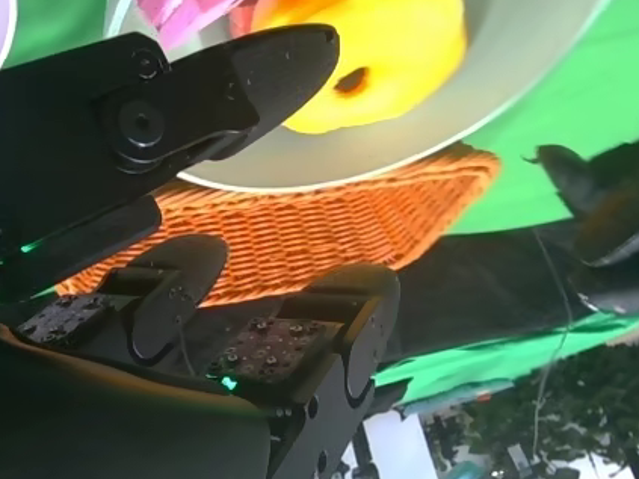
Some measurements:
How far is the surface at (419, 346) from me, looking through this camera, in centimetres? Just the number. 95.0
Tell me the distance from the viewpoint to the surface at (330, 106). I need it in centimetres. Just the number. 29.3
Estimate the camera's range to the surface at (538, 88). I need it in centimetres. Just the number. 48.2
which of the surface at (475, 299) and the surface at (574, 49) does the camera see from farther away surface at (475, 299)
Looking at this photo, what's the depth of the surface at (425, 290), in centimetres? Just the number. 98.6
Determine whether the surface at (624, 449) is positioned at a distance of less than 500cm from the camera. yes
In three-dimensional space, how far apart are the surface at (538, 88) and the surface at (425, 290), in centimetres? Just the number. 54.3
